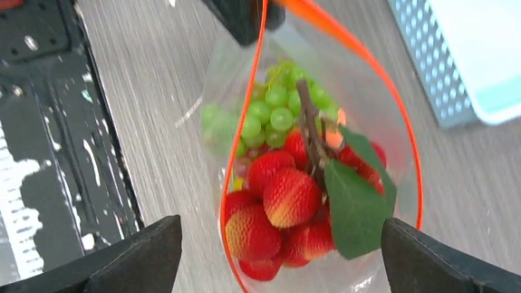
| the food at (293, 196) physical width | 3.6 centimeters |
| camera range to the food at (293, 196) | 21.6 centimeters |
